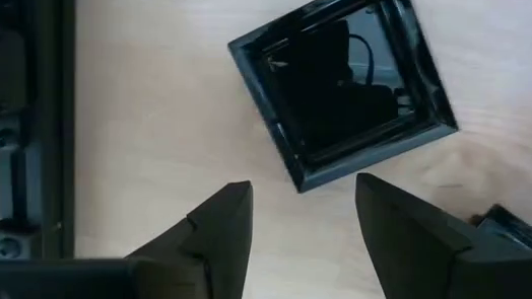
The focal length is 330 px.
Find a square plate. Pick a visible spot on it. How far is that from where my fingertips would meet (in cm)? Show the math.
Where the fingertips would meet: pixel (301, 185), depth ≈ 11.0 cm
Square plate: pixel (341, 89), depth ≈ 13.6 cm
Forward = object depth - fingertip depth = 13.6 - 11.0 = 2.6 cm
Right of the fingertips ≈ 1.9 cm
Down from the fingertips ≈ -3.5 cm
Straight-line distance = √(forward² + right² + down²) = √(2.6² + 1.9² + (-3.5)²) = 4.8 cm
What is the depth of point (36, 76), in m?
0.102
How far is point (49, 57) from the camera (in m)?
0.106
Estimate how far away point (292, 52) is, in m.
0.135
